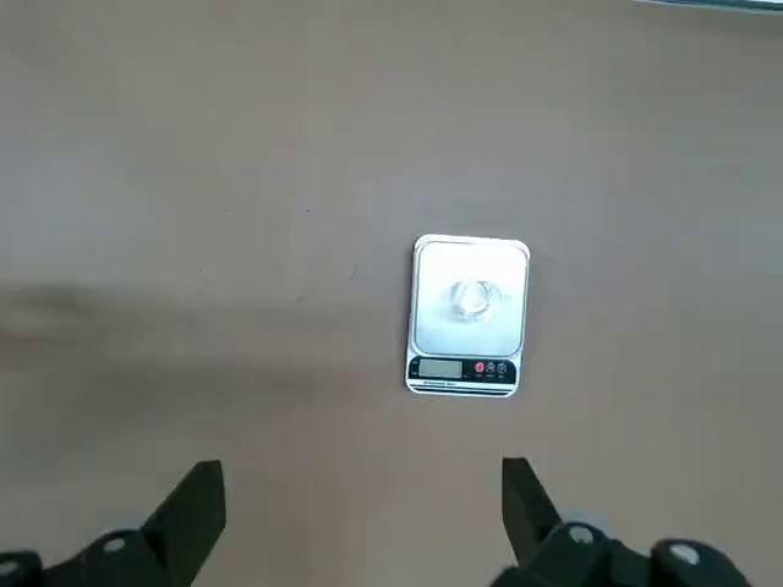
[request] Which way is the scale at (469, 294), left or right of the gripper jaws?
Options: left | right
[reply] right
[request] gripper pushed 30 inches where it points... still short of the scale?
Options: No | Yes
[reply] No
